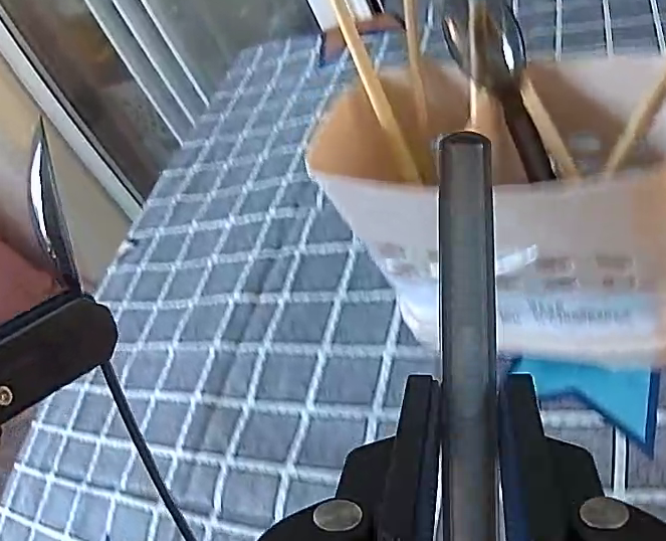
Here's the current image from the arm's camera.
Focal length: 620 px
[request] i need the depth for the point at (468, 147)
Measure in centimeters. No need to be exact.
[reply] ~14 centimeters
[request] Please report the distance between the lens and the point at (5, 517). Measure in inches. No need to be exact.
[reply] ~16 inches
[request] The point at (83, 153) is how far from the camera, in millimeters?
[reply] ~1107 millimeters
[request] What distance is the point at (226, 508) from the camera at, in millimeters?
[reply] ~330 millimeters
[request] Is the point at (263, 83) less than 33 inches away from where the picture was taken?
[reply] yes
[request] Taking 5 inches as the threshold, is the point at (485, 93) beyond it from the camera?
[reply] yes
